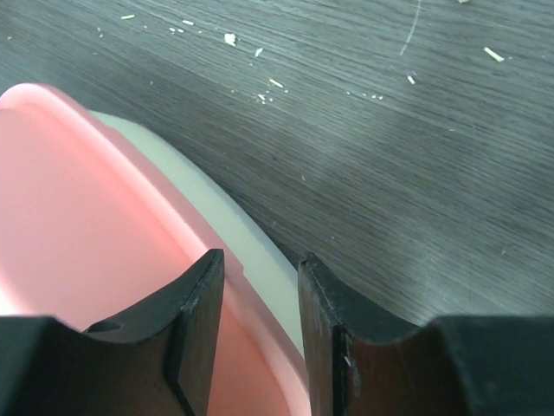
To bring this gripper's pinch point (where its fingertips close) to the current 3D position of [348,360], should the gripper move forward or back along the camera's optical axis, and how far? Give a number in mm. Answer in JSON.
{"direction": "back", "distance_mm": 90}

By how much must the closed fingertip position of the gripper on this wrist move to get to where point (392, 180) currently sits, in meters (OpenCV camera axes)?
(0.065, -0.033, 0.040)

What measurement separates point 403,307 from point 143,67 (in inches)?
9.01

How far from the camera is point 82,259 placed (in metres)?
0.139

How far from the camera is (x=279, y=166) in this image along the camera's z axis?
0.221 meters

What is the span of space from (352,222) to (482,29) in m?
0.104

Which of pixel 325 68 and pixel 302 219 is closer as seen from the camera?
pixel 325 68

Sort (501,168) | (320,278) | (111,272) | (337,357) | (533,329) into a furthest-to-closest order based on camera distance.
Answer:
(501,168) → (111,272) → (320,278) → (337,357) → (533,329)

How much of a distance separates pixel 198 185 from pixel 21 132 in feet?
0.281

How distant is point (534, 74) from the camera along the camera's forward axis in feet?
0.494

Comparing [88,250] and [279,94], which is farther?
[279,94]

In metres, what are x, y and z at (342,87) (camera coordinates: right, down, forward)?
(0.033, -0.061, 0.191)

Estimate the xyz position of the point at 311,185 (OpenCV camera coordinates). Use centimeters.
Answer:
(1.9, -1.3, 21.3)

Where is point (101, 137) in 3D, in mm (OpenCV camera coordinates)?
(-82, -33, 173)

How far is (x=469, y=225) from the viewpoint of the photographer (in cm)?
17.5

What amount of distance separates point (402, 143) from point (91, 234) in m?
0.145

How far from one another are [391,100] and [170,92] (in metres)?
0.148

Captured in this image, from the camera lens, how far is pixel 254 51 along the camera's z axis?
0.696 feet

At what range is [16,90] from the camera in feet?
0.651

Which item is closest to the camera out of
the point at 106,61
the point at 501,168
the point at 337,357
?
the point at 337,357

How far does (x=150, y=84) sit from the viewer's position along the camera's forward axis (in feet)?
0.851

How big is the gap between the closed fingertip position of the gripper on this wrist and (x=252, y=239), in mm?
39

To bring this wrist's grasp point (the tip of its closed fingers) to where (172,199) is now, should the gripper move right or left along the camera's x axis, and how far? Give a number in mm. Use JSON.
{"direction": "left", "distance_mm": 39}

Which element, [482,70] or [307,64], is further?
[307,64]

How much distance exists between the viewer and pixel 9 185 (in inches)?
5.84

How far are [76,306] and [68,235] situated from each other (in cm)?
3.0

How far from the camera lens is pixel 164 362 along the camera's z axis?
61 millimetres
